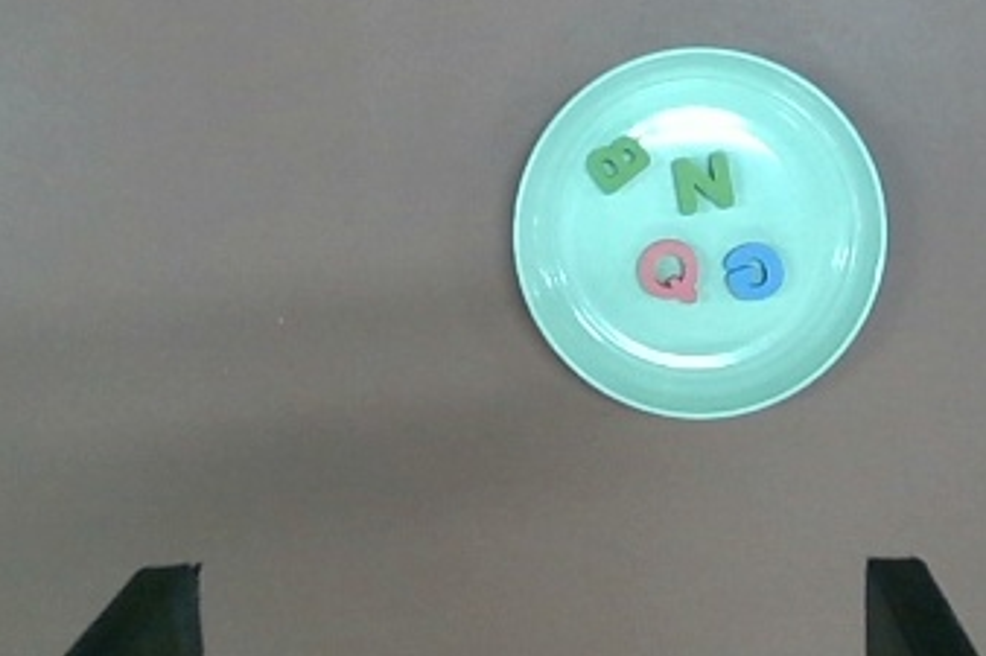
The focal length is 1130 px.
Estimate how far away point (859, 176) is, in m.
0.60
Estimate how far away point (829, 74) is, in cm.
61.9
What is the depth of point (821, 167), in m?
0.61
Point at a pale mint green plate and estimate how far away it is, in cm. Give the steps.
Pixel: (701, 202)
Endpoints: (514, 233), (885, 233)
Apparent span = 885 - 514 = 371 px
Actual span ≈ 19.7 cm
Depth = focal length · actual span / apparent span = 1130 · 19.7 / 371 = 60.0 cm
